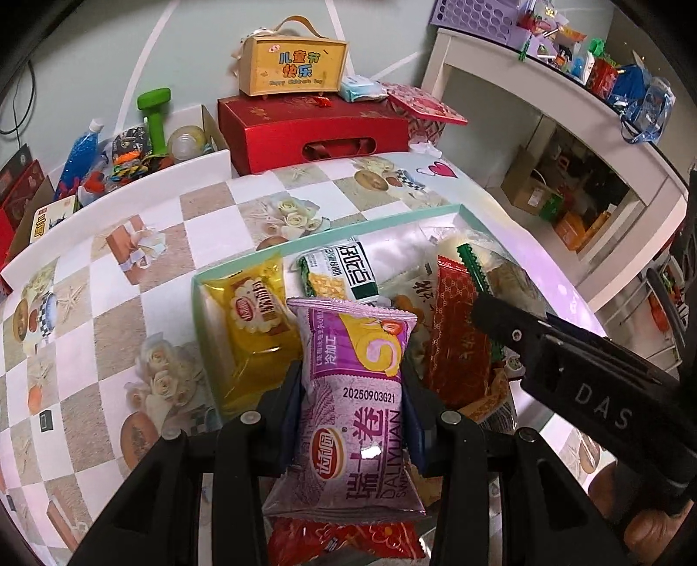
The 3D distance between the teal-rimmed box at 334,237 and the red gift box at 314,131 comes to 263mm.
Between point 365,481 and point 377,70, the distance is 825mm.
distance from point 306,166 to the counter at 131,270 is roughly 249mm
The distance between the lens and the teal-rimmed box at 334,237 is 226mm.
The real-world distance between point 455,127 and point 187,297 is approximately 1141mm.
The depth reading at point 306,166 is 322mm.
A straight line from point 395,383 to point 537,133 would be 1906mm long.
